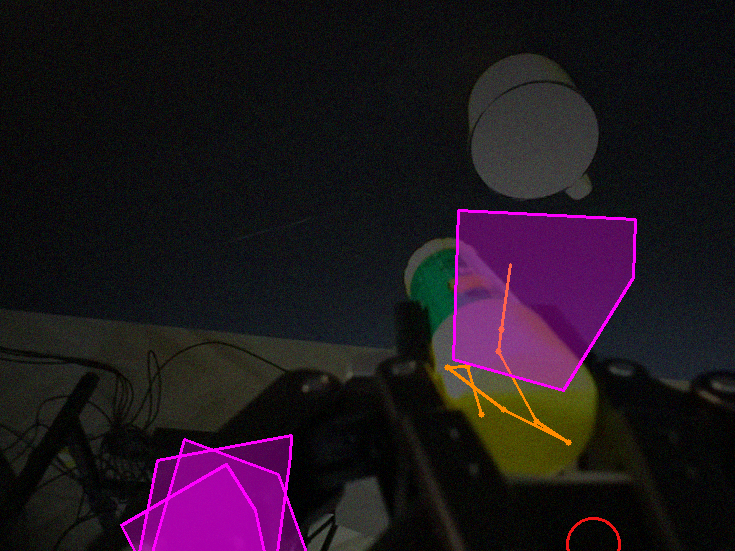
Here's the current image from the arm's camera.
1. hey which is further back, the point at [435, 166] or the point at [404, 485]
point at [435, 166]
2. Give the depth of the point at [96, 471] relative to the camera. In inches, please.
77.5
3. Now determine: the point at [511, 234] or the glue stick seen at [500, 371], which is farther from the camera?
point at [511, 234]
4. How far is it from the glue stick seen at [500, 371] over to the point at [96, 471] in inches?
84.4
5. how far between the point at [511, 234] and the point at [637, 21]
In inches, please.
8.6
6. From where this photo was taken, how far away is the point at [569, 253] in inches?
24.3
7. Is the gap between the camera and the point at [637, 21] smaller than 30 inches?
yes
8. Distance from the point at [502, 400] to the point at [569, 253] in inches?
20.8
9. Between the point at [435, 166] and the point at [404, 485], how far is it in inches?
19.2
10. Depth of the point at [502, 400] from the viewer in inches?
4.9
